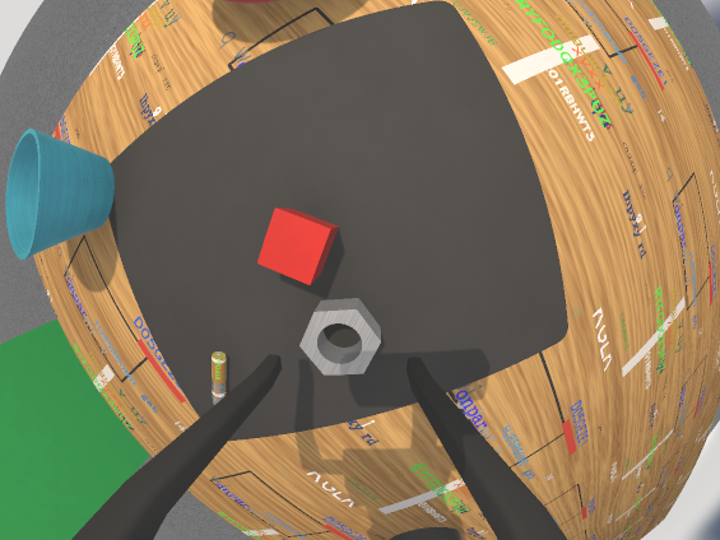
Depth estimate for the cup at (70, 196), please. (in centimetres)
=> Its depth is about 11.0 centimetres.
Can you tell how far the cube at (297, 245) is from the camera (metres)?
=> Roughly 0.129 metres.
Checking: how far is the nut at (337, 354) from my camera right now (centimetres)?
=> The camera is 15.8 centimetres from the nut at (337, 354).
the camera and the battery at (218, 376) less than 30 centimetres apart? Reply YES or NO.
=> YES
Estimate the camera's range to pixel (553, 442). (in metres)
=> Close to 0.181 metres.
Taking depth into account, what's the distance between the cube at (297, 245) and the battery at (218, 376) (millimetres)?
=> Approximately 115 millimetres.
